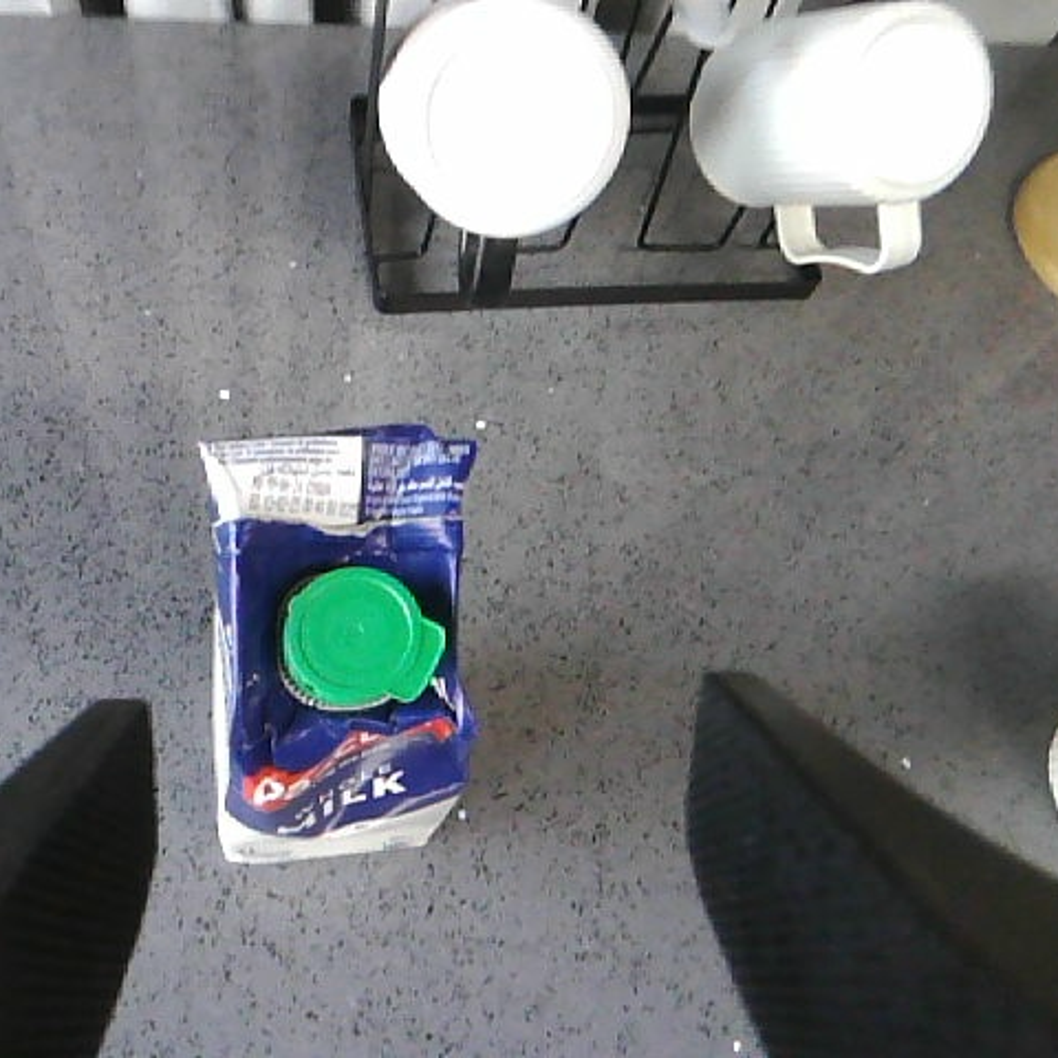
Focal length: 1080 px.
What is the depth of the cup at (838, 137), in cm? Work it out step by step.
Real size ≈ 12.0 cm
Opposite edges: (691, 137), (981, 137)
Apparent size = 981 − 691 = 290 px
Depth = focal length × real size ÷ apparent size = 1080 × 12.0 ÷ 290 = 44.7 cm
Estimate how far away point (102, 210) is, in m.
0.524
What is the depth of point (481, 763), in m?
0.429
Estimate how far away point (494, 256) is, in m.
0.429
